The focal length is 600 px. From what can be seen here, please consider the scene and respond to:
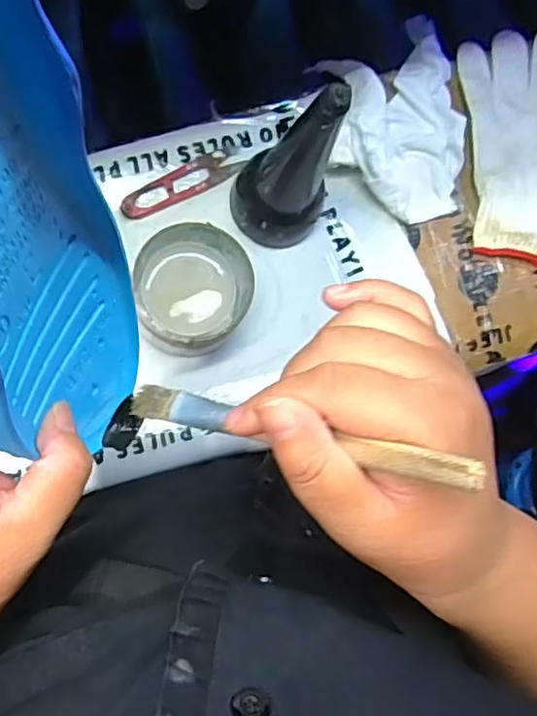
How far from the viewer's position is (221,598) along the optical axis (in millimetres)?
212

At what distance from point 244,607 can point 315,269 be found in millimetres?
328

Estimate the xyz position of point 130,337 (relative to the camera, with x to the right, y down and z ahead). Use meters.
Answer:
(-0.062, -0.008, 0.266)

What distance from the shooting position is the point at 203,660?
0.618 feet

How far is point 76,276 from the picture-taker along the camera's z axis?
223 millimetres

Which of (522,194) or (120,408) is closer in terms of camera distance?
(120,408)

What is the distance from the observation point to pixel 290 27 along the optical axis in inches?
23.08

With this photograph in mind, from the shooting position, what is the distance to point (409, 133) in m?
0.524

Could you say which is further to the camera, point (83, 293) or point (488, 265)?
point (488, 265)

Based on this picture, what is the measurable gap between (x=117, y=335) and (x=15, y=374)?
64 mm

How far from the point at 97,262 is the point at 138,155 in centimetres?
26.8

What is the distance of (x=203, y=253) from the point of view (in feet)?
1.405

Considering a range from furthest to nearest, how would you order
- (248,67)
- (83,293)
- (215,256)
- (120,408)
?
1. (248,67)
2. (215,256)
3. (120,408)
4. (83,293)

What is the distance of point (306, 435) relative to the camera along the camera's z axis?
202 mm

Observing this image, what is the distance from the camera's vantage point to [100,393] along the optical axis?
26.6 cm

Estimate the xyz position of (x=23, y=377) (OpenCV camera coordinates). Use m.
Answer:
(-0.089, 0.007, 0.210)

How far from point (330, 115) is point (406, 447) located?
0.220 metres

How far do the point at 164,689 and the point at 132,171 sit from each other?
387 millimetres

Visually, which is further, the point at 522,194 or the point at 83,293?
the point at 522,194

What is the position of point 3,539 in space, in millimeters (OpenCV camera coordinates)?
(-100, 68, 208)

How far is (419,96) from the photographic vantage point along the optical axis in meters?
0.533

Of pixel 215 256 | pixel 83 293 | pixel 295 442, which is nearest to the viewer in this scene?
pixel 295 442

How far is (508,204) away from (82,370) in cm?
40.9
